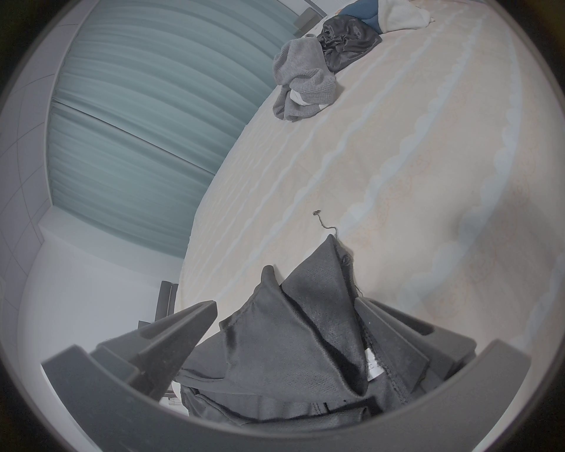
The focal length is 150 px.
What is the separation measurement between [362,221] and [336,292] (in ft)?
0.20

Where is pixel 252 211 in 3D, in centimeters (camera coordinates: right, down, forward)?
(-5.7, -2.8, 28.6)

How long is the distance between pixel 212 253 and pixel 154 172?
1.58 metres

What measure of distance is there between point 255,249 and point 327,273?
0.14m

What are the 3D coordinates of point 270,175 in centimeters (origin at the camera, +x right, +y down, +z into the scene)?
(-2.3, -9.5, 28.2)

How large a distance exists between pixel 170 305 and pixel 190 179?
1.67m

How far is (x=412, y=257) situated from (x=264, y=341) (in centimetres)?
15.9

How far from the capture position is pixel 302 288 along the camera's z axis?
0.427 feet

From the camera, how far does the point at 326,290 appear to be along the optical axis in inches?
4.49

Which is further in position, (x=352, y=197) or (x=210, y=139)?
(x=210, y=139)

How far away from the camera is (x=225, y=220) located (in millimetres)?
414

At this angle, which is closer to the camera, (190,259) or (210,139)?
(190,259)

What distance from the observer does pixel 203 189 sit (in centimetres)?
155.4

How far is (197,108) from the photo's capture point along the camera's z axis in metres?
0.99

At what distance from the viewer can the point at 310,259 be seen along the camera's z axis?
13.4cm

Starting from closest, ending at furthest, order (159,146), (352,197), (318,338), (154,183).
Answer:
(318,338) < (352,197) < (159,146) < (154,183)

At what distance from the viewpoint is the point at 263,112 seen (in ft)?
2.20

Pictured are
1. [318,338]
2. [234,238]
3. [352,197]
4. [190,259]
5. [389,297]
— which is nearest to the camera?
[389,297]

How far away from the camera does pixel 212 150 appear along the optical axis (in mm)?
1277

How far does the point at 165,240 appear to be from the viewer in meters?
1.98

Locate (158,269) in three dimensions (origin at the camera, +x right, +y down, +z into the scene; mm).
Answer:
(-1880, 658, 1859)

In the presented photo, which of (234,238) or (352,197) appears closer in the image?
(352,197)

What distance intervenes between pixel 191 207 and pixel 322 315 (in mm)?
1962
